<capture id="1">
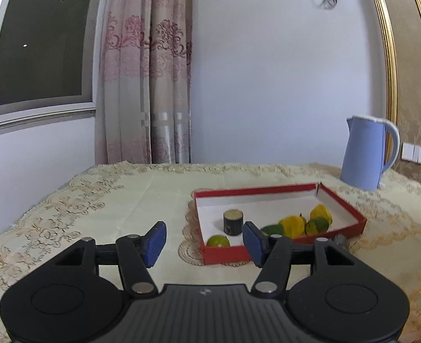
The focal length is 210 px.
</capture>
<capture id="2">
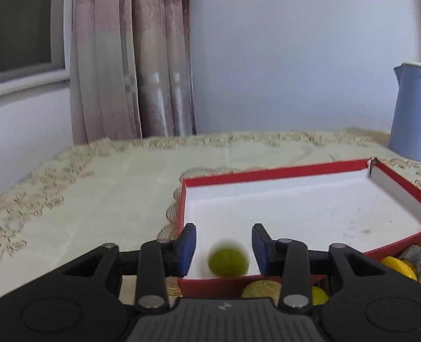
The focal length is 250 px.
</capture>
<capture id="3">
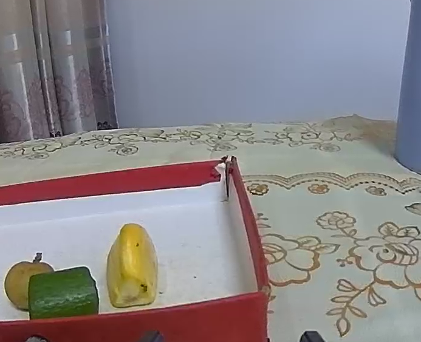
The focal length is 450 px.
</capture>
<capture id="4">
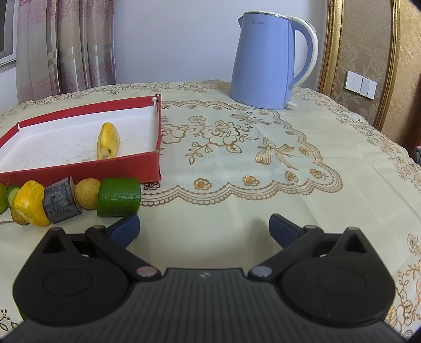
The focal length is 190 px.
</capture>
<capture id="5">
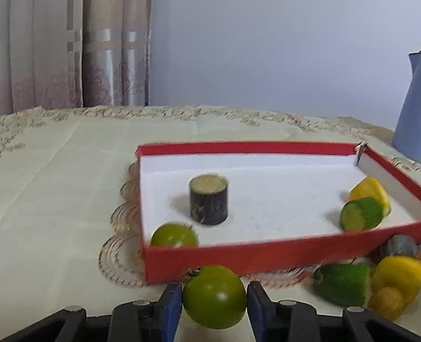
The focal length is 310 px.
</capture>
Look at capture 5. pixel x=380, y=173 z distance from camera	38 cm
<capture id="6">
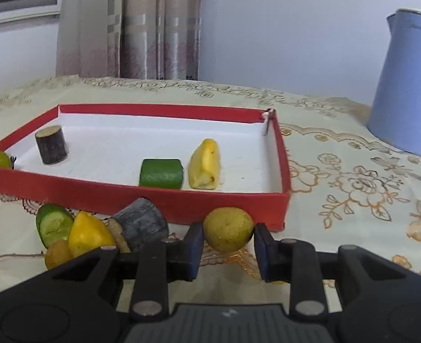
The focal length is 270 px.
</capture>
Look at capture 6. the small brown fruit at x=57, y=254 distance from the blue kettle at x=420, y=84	48 cm
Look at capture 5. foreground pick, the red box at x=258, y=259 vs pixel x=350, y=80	the red box at x=258, y=259
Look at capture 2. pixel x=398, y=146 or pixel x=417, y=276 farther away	pixel x=398, y=146
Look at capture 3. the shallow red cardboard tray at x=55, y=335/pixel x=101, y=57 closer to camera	the shallow red cardboard tray at x=55, y=335
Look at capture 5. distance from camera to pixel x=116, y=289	20 cm
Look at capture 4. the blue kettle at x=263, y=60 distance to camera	37 cm
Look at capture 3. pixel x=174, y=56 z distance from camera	127 cm
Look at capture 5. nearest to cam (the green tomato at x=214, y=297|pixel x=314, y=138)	the green tomato at x=214, y=297
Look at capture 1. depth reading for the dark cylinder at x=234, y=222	34 cm
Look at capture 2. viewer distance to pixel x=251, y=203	33 cm
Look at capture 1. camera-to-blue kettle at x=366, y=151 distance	53 cm
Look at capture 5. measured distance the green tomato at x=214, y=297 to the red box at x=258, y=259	8 cm
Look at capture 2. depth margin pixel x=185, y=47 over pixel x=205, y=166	67 cm
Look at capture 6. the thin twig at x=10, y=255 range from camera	17 cm
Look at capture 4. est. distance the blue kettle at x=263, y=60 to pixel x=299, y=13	67 cm
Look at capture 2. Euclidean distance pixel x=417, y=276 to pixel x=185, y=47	126 cm
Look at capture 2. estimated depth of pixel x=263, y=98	119 cm
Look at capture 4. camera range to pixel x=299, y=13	65 cm
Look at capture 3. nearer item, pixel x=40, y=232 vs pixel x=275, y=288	pixel x=275, y=288
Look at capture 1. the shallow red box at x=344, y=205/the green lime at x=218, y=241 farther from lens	the shallow red box
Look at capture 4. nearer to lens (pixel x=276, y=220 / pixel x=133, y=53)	pixel x=276, y=220
